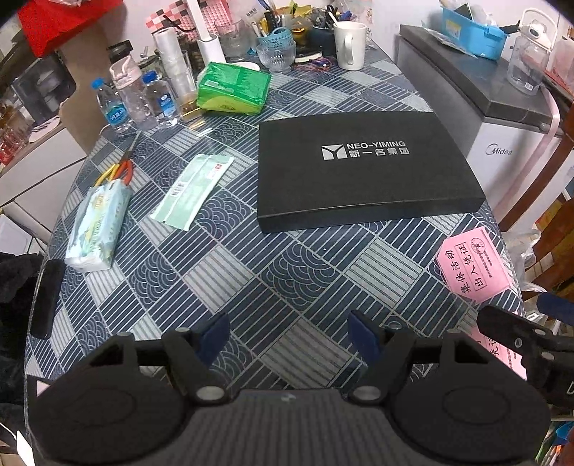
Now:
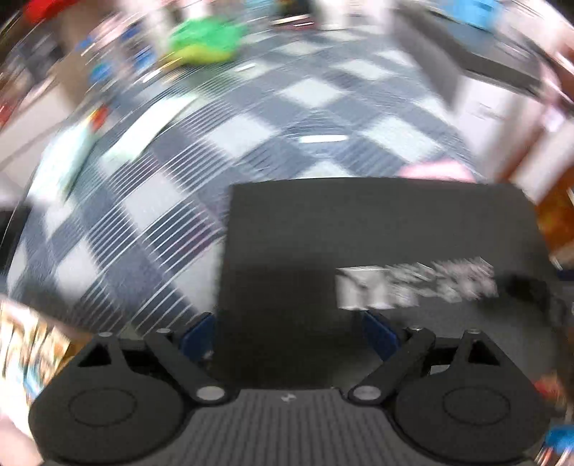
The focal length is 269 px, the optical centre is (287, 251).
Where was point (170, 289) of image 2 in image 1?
[260, 364]
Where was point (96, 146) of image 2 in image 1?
[132, 203]
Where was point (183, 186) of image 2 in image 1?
[251, 264]
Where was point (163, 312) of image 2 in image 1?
[256, 384]
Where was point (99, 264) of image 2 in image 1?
hidden
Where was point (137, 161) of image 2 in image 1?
[189, 230]
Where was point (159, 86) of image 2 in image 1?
[188, 136]
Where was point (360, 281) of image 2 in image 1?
hidden
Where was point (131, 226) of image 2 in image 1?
[203, 303]
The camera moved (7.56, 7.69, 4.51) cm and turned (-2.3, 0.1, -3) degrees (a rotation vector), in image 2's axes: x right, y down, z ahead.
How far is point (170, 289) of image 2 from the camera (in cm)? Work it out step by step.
In image 1: (260, 364)
Lens distortion: too large to triangulate
Depth ~ 24.0 cm
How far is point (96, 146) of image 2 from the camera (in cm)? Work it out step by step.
In image 1: (132, 203)
Lens distortion: too large to triangulate
Depth ~ 37.5 cm
